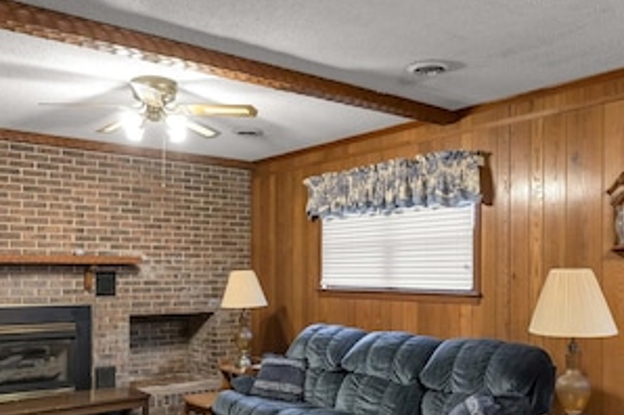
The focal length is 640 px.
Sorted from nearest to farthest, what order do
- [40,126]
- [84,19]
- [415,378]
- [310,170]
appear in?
[84,19], [415,378], [40,126], [310,170]

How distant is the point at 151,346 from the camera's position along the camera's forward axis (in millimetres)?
5915

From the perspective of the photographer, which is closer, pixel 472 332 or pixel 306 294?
pixel 472 332

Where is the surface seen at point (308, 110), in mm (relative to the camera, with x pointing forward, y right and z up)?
(4479, -24, 653)

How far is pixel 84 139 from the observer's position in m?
5.40

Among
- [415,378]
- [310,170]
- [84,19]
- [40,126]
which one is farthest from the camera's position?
[310,170]

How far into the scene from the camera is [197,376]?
5.88 meters

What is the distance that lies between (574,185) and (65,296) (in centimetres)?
398

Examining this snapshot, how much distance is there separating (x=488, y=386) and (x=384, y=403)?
0.76 meters

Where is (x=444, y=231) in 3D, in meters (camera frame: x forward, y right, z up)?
(4.60, 0.95, -0.19)

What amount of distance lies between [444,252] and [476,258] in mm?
308

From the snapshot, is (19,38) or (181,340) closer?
(19,38)

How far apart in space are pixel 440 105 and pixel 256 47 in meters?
1.67

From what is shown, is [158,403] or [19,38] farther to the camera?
[158,403]

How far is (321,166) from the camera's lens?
224 inches

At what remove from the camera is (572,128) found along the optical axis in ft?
12.6

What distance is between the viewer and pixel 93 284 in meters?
5.35

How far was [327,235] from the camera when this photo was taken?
18.2ft

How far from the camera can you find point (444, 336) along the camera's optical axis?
4.48m

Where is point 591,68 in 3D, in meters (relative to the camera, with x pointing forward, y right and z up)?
(3.57, 1.52, 0.74)

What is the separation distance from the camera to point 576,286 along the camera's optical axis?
313 centimetres

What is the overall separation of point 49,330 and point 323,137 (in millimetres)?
2745

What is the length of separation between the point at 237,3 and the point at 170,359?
4178mm
